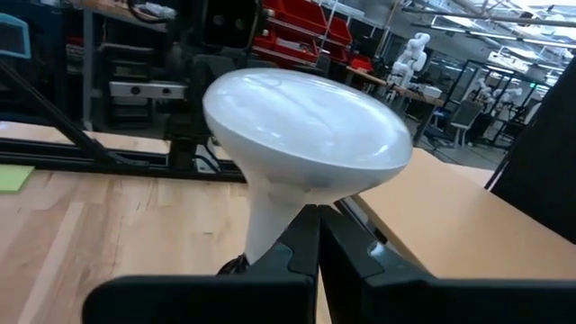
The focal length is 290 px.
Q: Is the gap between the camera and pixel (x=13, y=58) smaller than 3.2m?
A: yes
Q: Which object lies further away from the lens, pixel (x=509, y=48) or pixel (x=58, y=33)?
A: pixel (x=509, y=48)
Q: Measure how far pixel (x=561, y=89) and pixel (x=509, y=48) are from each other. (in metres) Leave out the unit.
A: 4.91
